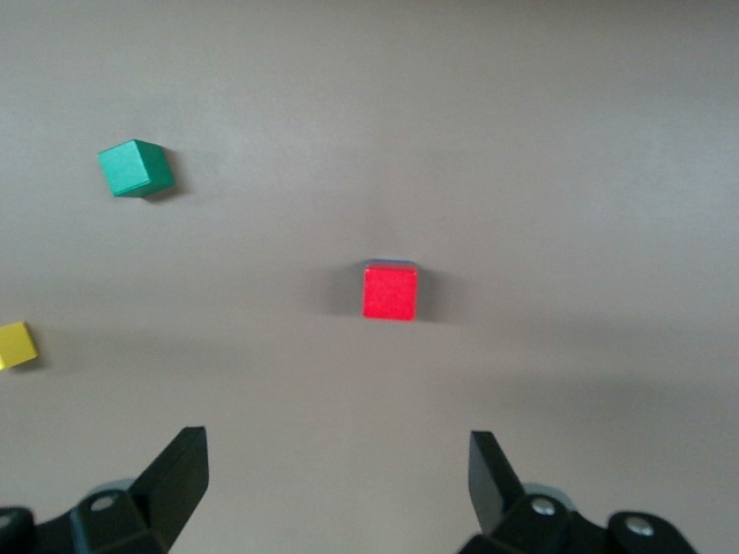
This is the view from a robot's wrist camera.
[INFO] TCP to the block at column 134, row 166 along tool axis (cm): 33.9
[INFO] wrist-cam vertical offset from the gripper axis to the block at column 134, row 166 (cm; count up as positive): 14.4
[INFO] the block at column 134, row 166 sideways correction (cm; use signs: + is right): -24.4
